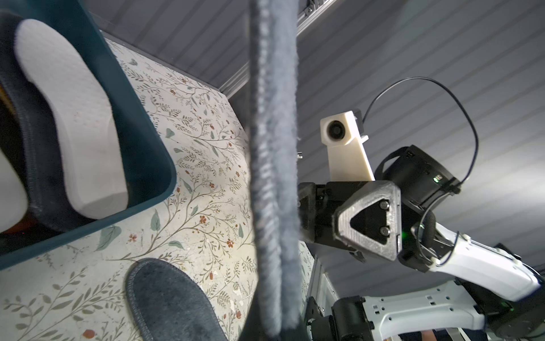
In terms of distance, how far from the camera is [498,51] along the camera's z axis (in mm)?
527

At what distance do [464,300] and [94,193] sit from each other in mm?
587

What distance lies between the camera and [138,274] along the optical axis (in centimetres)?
22.6

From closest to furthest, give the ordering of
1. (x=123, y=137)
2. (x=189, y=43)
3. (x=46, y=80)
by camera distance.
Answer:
(x=46, y=80)
(x=123, y=137)
(x=189, y=43)

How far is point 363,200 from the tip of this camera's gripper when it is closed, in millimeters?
87

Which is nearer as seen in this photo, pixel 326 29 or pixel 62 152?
pixel 62 152

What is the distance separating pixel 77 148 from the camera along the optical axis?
195 millimetres

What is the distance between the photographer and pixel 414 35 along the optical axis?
1.903ft

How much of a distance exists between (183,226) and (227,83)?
0.593m

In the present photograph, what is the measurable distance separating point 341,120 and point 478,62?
0.664m

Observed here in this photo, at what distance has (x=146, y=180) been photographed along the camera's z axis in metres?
0.262

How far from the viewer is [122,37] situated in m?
0.425

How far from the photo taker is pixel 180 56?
1.777 ft

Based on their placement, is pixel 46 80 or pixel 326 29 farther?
pixel 326 29

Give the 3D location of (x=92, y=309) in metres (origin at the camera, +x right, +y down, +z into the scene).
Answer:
(-0.175, 0.127, 0.185)

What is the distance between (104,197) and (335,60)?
27.86 inches

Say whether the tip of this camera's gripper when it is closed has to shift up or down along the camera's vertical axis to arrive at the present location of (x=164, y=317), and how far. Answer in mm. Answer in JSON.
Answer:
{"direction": "down", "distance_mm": 112}

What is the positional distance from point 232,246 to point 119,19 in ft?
1.617

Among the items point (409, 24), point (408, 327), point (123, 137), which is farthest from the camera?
point (409, 24)

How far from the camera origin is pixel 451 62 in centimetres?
56.0

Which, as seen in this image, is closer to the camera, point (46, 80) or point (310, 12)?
point (46, 80)

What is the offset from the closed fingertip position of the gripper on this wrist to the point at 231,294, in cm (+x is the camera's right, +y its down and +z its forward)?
(-7.0, 14.9, 23.4)

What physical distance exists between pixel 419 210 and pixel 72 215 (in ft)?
1.211

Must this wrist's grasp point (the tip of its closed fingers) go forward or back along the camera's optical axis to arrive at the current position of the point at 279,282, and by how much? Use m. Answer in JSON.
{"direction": "back", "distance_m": 0.037}

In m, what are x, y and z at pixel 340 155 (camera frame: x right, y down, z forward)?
(0.073, -0.015, 0.206)

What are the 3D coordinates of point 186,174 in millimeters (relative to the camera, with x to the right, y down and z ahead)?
(-169, 8, 376)

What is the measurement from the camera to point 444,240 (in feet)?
0.848
